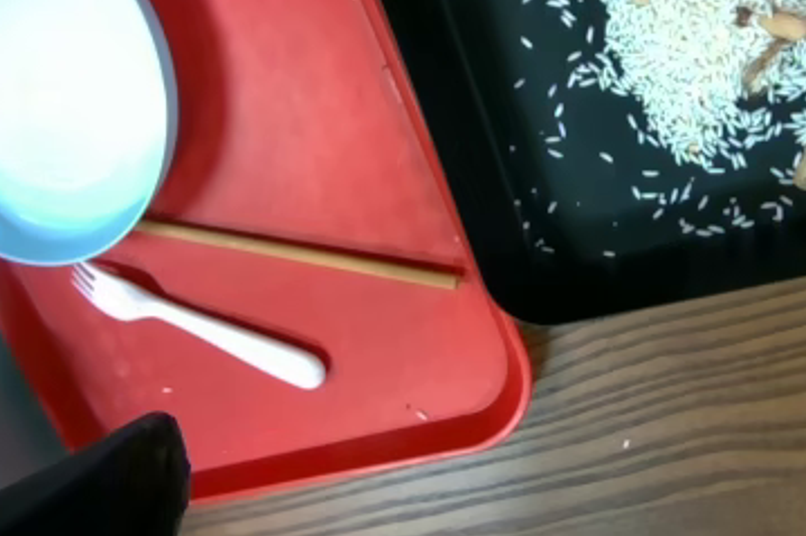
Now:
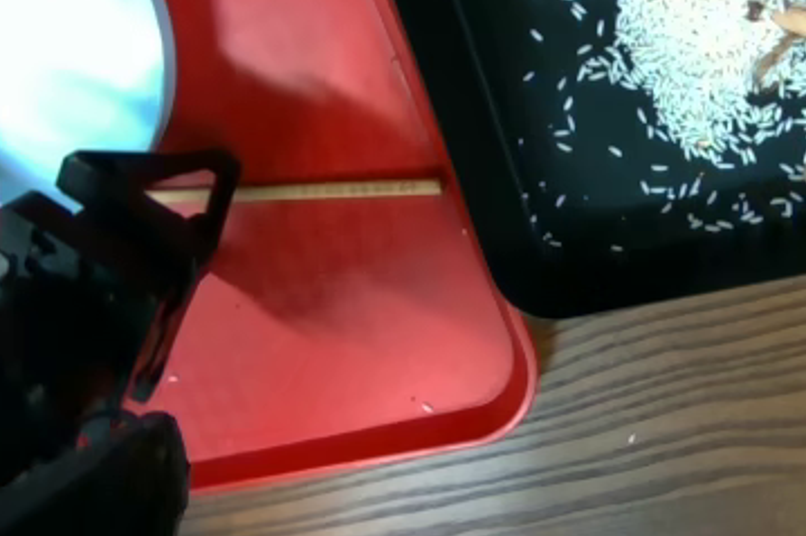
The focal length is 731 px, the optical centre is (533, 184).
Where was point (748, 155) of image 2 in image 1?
[739, 160]
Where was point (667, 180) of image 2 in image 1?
[659, 185]
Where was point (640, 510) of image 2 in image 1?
[636, 515]
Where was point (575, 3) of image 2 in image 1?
[565, 10]
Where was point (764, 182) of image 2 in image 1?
[755, 187]
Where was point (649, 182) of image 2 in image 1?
[641, 188]
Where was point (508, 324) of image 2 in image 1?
[502, 331]
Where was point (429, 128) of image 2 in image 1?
[421, 136]
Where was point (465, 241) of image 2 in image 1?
[458, 248]
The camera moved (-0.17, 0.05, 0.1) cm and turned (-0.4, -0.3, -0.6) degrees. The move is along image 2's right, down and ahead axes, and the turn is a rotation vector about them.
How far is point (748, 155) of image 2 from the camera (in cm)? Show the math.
Match in image 1: (739, 160)
Lens distortion: small
Corrected for the turn = (739, 160) rotated by (0.4, 0.3, 0.6) degrees = (743, 157)
Shift in x = 743 − 748 = -5 px, too small to triangulate
Estimated depth ≈ 29.8 cm
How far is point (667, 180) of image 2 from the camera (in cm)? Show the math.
Match in image 1: (659, 185)
Lens distortion: small
Corrected for the turn = (659, 185) rotated by (0.4, 0.3, 0.6) degrees = (663, 181)
Shift in x = 663 − 667 = -4 px, too small to triangulate
Estimated depth ≈ 30.9 cm
